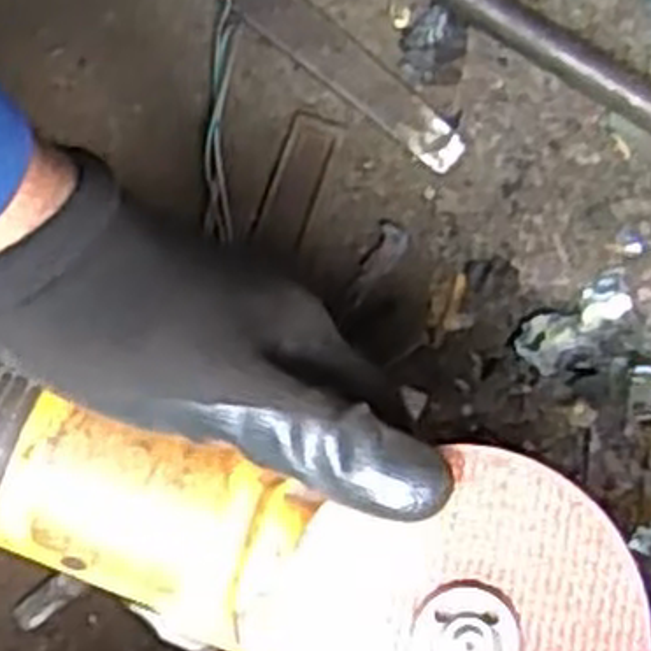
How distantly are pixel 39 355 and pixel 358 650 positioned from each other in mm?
123

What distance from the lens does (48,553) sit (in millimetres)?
384

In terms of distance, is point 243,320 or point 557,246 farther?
point 557,246

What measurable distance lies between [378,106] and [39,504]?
0.323m

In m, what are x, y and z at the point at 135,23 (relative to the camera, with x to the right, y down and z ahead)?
(-0.098, -0.157, 0.641)

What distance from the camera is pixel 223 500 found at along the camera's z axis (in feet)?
1.258

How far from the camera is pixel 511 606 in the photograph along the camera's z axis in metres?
0.363

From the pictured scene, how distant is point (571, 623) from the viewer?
36.6 cm

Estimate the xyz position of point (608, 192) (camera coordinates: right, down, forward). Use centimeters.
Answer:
(14.3, -6.8, 64.5)

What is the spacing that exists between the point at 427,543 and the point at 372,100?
0.319 metres

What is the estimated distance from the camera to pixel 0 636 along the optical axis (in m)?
0.594

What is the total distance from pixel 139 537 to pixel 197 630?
0.113 ft

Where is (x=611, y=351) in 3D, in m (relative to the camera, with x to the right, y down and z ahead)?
(0.140, 0.012, 0.631)

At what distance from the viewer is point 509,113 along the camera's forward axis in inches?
25.64

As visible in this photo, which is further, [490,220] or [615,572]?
[490,220]

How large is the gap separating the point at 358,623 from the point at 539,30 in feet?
1.198

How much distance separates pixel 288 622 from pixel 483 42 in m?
0.375

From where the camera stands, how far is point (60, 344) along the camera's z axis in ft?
1.112

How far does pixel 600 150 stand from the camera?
0.649m

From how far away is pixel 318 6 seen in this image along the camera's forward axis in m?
0.648

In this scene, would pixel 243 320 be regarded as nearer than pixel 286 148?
Yes
